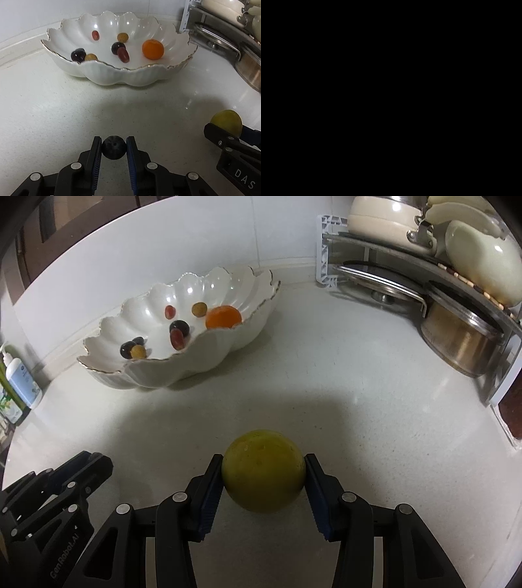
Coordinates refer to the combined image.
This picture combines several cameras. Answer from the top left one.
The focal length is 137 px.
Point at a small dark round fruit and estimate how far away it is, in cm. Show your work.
Pixel: (114, 147)
Edge pixels: (114, 135), (114, 160)
Span in the image = 160 - 135 = 25 px
Actual span ~ 2.2 cm
Depth = focal length * actual span / span in the image = 137 * 2.2 / 25 = 12.1 cm
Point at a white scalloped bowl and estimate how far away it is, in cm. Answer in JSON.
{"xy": [126, 74], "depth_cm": 15.3}
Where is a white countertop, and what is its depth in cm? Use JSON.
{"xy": [26, 128], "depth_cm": 16.2}
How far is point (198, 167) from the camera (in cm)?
13.1
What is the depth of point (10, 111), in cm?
17.8
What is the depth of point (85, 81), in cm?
22.5
